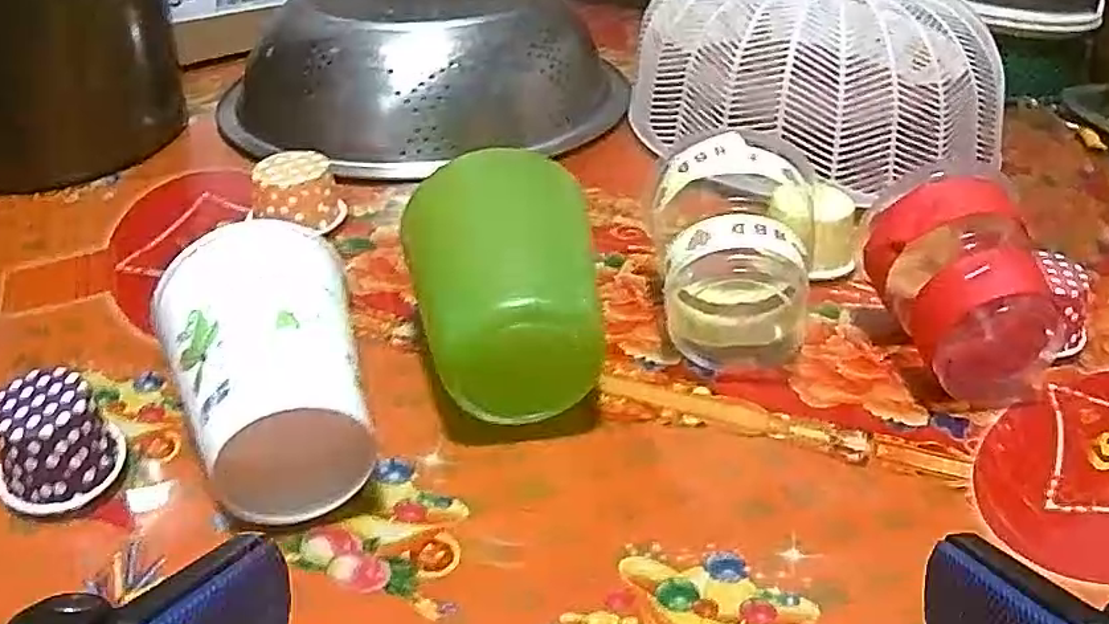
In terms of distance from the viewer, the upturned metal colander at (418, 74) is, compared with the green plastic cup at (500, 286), farther.
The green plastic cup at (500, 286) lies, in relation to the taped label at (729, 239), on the left side of it in the image.
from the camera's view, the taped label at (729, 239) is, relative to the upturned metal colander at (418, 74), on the right.
